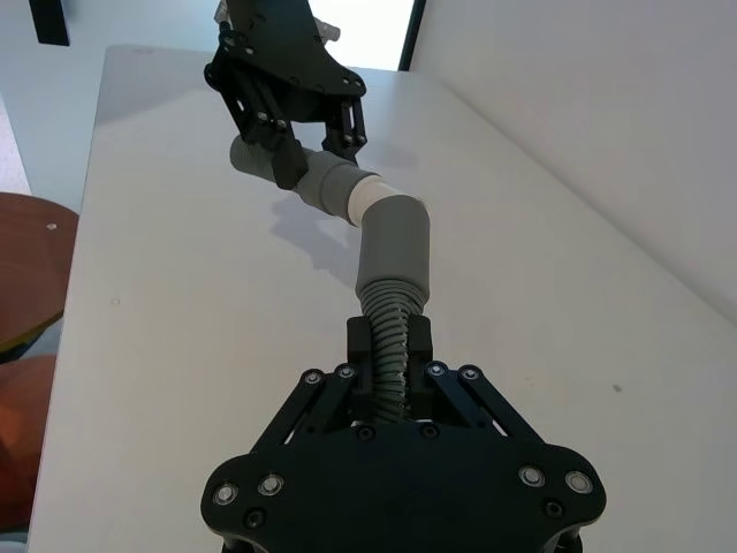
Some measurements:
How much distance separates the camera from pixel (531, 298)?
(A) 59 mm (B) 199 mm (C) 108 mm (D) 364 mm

(D)

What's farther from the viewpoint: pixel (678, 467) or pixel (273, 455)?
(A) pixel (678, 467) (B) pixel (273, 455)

(A)

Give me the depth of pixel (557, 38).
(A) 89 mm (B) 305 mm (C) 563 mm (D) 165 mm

(C)

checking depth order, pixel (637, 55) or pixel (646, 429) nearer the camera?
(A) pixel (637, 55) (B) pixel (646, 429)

(B)

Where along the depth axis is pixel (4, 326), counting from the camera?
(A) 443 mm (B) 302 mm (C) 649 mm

(C)

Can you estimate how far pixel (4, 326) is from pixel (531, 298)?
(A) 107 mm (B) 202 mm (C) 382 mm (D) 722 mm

(D)

